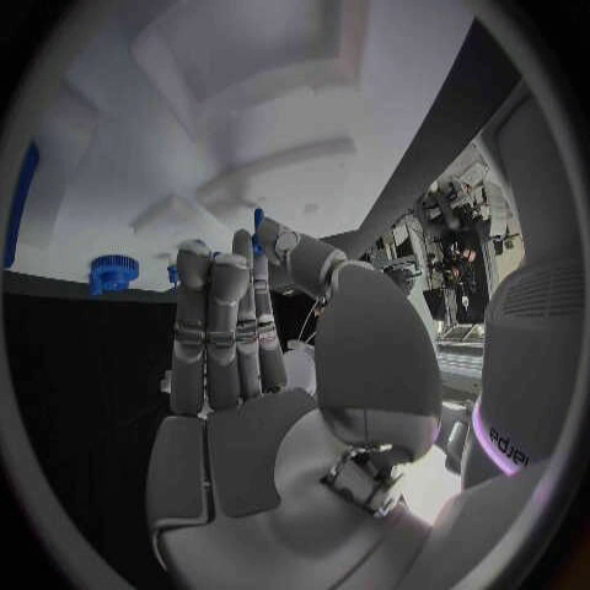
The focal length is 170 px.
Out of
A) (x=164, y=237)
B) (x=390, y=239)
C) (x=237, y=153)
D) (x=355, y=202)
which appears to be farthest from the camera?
(x=390, y=239)

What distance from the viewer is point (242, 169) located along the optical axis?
9.1cm

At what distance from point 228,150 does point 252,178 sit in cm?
2.4

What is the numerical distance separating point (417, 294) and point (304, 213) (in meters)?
3.066

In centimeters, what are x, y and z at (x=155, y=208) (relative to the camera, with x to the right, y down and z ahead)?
(-9.9, -5.0, 9.0)

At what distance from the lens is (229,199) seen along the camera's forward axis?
0.358 ft

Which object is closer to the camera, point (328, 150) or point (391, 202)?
point (328, 150)

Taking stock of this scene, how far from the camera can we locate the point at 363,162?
0.105 metres

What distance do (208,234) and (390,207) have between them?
225 mm

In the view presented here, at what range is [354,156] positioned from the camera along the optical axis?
0.098 m

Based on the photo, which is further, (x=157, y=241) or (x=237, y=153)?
(x=157, y=241)

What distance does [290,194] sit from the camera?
125 millimetres

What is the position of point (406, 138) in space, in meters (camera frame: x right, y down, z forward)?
(0.083, -0.089, 0.080)

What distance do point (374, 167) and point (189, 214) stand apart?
154 millimetres

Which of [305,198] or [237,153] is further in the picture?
[305,198]

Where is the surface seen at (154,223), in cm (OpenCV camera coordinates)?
(-11.1, -4.6, 10.2)

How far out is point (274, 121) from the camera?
66 millimetres

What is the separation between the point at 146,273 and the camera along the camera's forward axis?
0.594 ft

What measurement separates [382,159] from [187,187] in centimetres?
14.5

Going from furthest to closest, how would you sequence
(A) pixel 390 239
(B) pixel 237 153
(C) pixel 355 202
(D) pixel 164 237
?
(A) pixel 390 239 > (C) pixel 355 202 > (D) pixel 164 237 > (B) pixel 237 153

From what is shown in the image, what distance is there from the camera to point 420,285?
232.4 centimetres

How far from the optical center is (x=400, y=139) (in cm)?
8.2

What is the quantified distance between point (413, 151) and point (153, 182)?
0.193 metres
